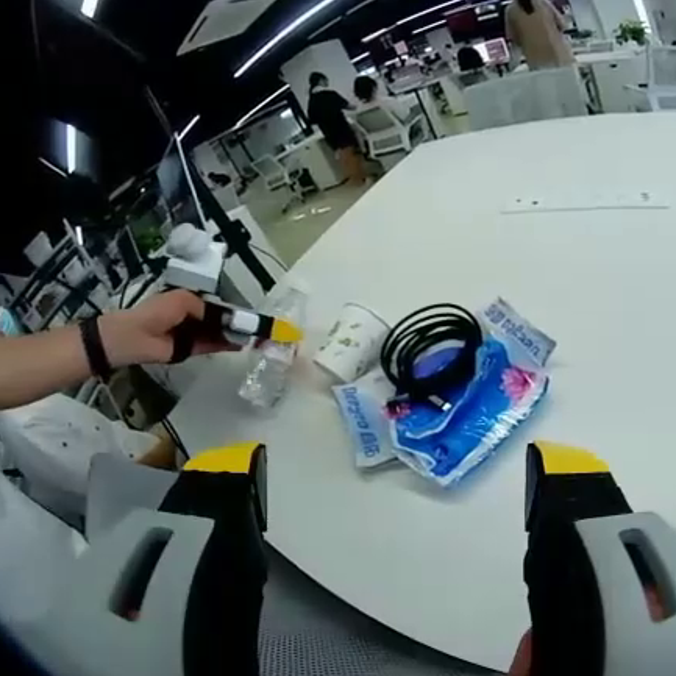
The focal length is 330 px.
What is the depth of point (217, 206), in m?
0.668
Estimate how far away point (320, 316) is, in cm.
51.9
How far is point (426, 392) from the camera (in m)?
0.291
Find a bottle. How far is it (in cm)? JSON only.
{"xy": [266, 383], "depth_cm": 39.0}
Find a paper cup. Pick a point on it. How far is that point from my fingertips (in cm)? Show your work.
Where the fingertips would meet: at (413, 435), depth ≈ 12.8 cm
Paper cup: at (352, 347), depth ≈ 35.3 cm
Forward = object depth - fingertip depth = 35.3 - 12.8 = 22.5 cm
Right of the fingertips ≈ -4.8 cm
Down from the fingertips ≈ -0.5 cm
Straight-line distance = √(forward² + right² + down²) = √(22.5² + (-4.8)² + (-0.5)²) = 23.0 cm
